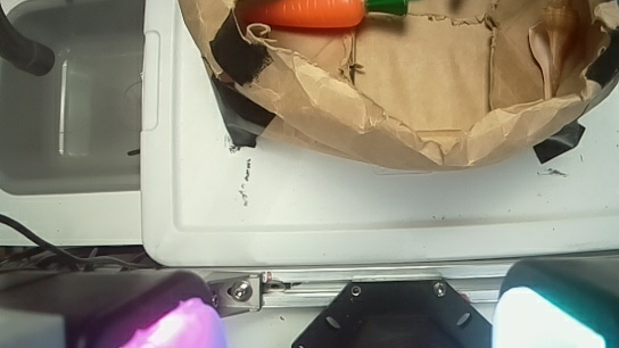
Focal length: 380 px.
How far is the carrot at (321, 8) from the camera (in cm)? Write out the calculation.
Actual size ≈ 12.5 cm
Edge pixels: (248, 13), (407, 3)
Size in pixels = √((407 − 248)² + (13 − 3)²) = 159 px
Distance from the camera = focal length × actual size / size in pixels = 380 × 12.5 / 159 = 29.9 cm
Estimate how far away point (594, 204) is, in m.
0.28
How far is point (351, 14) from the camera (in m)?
0.27
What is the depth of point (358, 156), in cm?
19.0
